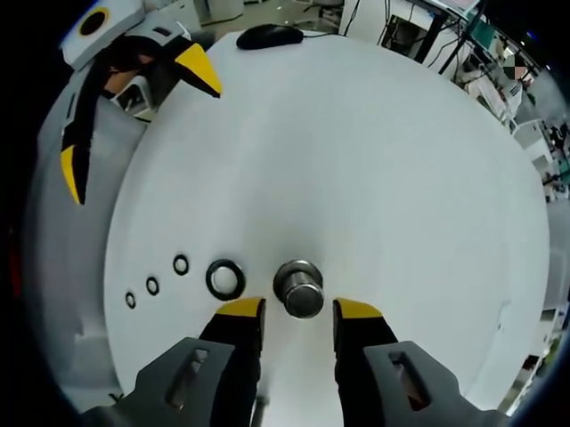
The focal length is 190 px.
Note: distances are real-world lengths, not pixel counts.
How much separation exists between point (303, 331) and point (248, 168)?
0.474 ft

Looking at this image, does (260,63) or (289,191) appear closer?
(289,191)

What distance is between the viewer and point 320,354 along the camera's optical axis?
12.6 cm

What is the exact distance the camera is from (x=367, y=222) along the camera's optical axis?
14.9 centimetres

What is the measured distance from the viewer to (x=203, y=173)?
6.23 inches

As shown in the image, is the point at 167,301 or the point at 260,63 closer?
the point at 167,301

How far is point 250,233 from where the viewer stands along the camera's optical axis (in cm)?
14.7

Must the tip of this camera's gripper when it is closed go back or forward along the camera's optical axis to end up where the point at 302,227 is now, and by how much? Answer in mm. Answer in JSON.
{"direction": "forward", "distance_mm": 23}

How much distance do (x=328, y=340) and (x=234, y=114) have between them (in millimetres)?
233

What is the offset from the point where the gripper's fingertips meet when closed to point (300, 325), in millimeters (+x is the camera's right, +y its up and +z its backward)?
(3, -23, -7)

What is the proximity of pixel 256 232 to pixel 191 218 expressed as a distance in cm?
6.1

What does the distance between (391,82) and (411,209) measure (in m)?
0.193

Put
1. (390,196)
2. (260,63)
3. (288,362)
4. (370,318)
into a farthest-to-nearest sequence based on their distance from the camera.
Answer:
1. (260,63)
2. (390,196)
3. (288,362)
4. (370,318)

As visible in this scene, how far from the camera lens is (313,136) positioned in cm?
16.6

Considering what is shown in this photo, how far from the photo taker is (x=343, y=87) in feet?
0.599

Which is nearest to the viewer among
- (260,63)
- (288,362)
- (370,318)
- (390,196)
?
(370,318)

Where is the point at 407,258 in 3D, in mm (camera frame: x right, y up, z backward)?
(103, -36, -143)

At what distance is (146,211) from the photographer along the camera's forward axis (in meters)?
0.151

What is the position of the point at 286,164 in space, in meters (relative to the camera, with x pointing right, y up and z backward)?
(-0.005, 0.047, -0.160)

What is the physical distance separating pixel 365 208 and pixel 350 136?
73mm

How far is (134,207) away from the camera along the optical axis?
0.152 metres

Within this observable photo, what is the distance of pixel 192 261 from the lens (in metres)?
0.142

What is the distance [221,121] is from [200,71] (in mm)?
90

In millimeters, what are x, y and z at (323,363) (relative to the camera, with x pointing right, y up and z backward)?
(27, -124, -124)

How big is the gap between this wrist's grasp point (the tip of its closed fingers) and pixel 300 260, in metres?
0.034

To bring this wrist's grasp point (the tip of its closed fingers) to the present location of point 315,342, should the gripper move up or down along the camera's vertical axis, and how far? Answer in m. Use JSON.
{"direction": "down", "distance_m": 0.039}

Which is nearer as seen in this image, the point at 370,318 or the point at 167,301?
the point at 370,318
